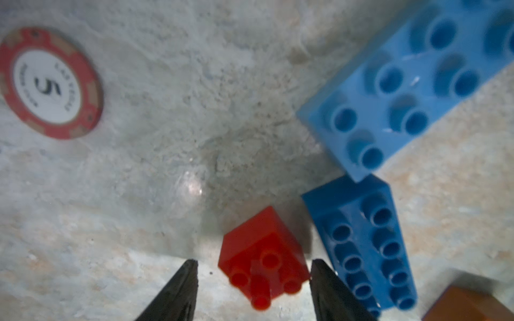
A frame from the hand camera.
If a printer prints this photo starting from its top edge, which of the dark blue oblong brick near (x=366, y=249) or the light blue oblong brick near (x=403, y=91) gets printed first?
the light blue oblong brick
Between saying the red-and-white poker chip near (x=51, y=83) is on the photo's right and saying it is on the photo's left, which is accurate, the first or the second?
the second
If someone said the light blue oblong brick near (x=403, y=91) is to the right of the small red brick near (x=259, y=249) in this photo, would they be right?
yes
From this camera angle, which side of the dark blue oblong brick near (x=366, y=249) should you search to find the red-and-white poker chip near (x=51, y=83): left or right?
left
If you tore the picture into two strips with a vertical tear separating the small red brick near (x=259, y=249) from the dark blue oblong brick near (x=366, y=249), which strip would the small red brick near (x=259, y=249) be on, the right or left strip?
left
Taking image rows numbered from the bottom, is the row of the light blue oblong brick near (x=403, y=91) minus the row of the dark blue oblong brick near (x=366, y=249) positive or negative?
positive
